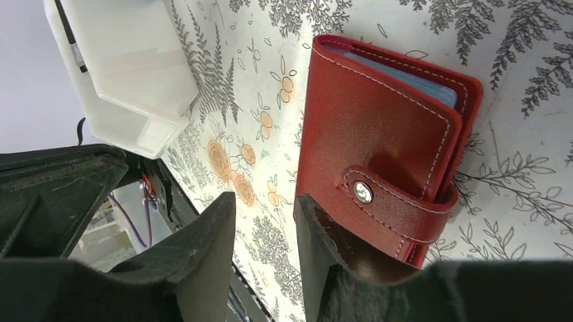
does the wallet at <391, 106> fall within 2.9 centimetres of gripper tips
No

